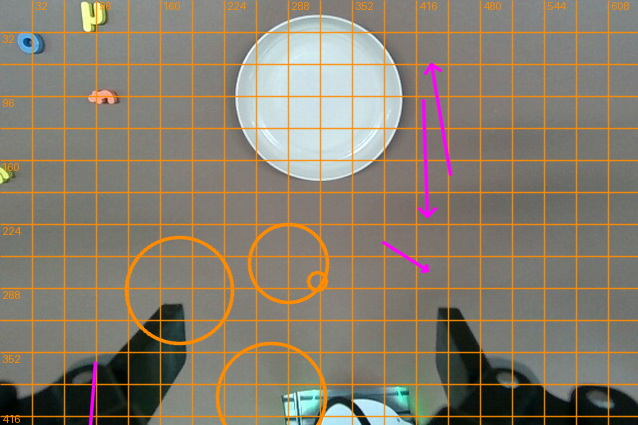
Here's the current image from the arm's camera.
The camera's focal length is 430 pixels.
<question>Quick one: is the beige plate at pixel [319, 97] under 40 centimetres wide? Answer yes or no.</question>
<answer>yes</answer>
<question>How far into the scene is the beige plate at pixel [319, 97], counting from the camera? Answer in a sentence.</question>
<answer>The distance from the camera to the beige plate at pixel [319, 97] is 53.1 centimetres.</answer>
